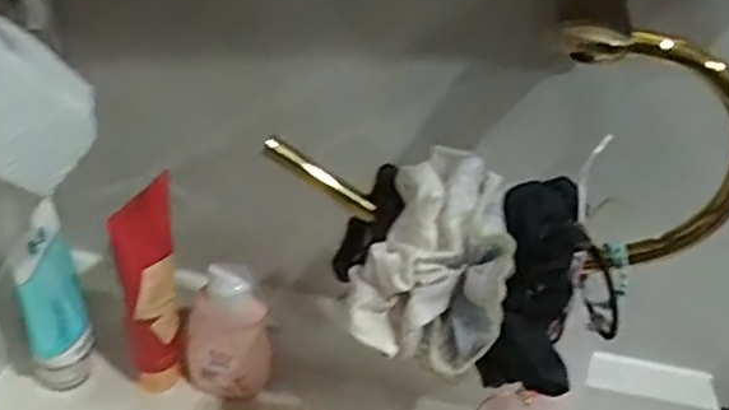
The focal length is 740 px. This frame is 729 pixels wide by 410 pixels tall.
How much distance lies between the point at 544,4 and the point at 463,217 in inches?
4.11

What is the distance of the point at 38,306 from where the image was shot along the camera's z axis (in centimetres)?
45.3

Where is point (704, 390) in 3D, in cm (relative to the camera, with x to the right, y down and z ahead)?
(23.3, 12.7, 51.0)

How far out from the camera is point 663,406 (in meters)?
0.508

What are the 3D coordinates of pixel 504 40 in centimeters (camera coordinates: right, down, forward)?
(6.9, -8.2, 36.8)

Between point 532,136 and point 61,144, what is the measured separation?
0.790 feet

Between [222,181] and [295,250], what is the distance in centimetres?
7.0

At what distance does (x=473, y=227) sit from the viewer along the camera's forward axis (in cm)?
33.6

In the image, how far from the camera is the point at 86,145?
0.323 meters

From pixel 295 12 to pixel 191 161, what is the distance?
12.9 cm

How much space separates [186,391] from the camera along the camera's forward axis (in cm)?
52.0

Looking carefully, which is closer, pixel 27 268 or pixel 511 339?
pixel 511 339

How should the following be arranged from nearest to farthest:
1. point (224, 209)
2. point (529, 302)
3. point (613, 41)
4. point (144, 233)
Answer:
point (613, 41), point (529, 302), point (144, 233), point (224, 209)

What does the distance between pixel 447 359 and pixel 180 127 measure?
23.2 centimetres

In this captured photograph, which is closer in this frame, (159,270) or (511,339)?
(511,339)

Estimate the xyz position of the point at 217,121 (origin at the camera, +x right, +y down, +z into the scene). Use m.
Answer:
(-0.091, -0.052, 0.462)

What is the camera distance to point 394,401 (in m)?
0.532

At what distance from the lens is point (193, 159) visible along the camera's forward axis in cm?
47.8

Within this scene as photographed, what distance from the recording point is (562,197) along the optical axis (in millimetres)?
360

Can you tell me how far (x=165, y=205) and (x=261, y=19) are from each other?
12.5cm

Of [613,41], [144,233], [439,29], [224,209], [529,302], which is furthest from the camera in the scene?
[224,209]

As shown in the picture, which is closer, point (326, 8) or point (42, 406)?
point (326, 8)

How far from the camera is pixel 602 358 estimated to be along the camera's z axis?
51.9cm
